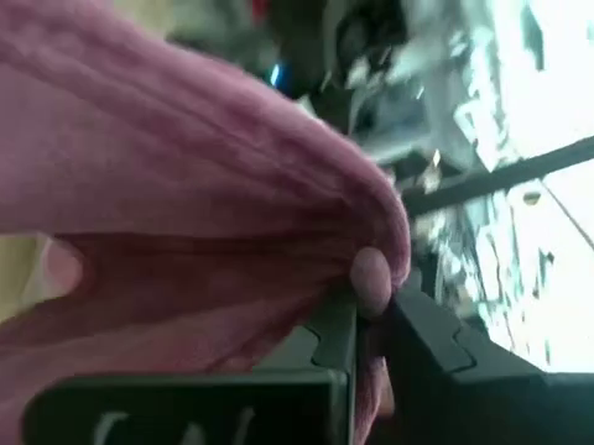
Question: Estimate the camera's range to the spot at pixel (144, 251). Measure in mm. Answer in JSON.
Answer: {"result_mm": 165}

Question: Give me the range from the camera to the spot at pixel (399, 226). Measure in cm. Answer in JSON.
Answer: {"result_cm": 10.5}

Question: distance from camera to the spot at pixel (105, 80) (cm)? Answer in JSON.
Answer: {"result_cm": 11.0}

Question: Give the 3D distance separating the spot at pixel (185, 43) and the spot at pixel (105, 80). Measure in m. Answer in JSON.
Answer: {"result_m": 0.485}

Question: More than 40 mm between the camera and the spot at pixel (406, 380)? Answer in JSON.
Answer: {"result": true}

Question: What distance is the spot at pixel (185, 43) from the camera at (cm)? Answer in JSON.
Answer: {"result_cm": 54.2}

